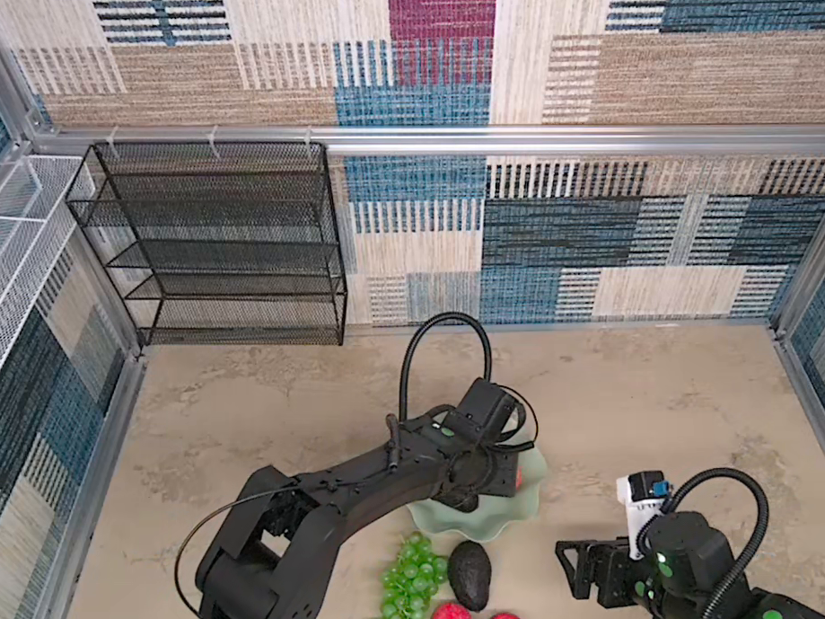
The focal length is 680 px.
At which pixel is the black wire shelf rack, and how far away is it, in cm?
(206, 243), 113.0 cm
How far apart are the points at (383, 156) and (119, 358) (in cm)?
62.7
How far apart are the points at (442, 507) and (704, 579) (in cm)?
44.0
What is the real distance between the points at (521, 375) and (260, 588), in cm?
71.2
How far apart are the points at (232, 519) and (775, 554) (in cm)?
75.8
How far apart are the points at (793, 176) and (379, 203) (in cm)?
64.1
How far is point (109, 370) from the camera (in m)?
1.21
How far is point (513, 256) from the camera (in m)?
1.17
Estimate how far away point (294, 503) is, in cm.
57.5
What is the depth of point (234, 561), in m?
0.55
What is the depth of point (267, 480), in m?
0.56
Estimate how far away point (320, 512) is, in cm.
54.6
